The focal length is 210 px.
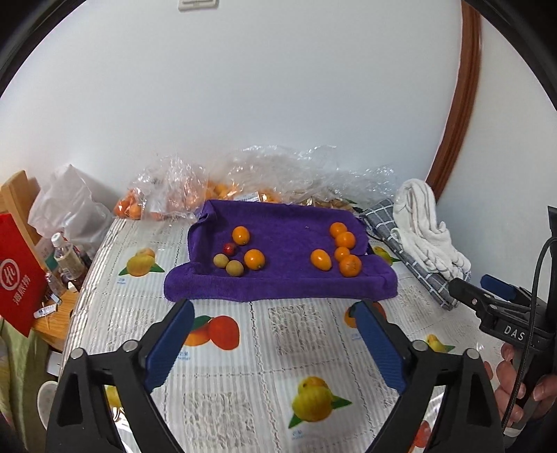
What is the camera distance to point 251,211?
0.452 m

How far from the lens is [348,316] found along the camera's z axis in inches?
12.32

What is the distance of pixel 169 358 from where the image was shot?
73 mm

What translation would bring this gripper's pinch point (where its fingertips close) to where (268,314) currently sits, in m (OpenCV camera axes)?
(-0.010, 0.070, 0.169)

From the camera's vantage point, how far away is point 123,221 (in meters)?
0.393

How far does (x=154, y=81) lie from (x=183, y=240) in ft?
1.238

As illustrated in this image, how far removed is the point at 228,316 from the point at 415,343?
10.25 inches

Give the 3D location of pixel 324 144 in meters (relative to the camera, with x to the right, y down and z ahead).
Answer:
(0.126, -0.253, 0.504)

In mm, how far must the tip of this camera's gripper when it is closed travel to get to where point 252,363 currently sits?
164

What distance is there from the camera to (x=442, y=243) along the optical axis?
0.377 metres

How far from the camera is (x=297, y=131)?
1.552 feet

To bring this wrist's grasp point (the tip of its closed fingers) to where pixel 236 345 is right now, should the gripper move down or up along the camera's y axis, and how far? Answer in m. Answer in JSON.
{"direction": "down", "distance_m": 0.100}

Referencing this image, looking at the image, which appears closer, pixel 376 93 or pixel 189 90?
pixel 189 90

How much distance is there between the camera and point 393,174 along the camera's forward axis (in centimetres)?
48.2

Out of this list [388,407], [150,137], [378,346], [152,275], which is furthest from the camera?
[150,137]

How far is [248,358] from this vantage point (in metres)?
0.244

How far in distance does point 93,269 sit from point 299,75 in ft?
1.923

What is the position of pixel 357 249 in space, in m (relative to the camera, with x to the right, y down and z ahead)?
(0.166, 0.015, 0.416)

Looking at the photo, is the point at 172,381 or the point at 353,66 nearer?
the point at 172,381

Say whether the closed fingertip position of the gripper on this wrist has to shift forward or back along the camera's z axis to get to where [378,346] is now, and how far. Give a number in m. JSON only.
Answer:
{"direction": "back", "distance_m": 0.052}

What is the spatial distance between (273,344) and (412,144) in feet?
2.201

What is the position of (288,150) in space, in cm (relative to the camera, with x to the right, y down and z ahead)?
(2.8, -21.2, 46.3)

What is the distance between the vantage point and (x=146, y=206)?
383 millimetres

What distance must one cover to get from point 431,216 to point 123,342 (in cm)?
62.7

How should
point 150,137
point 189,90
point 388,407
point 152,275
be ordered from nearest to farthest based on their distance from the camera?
point 388,407, point 152,275, point 189,90, point 150,137

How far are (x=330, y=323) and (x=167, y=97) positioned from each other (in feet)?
1.842

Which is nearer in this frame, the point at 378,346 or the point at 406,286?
the point at 378,346
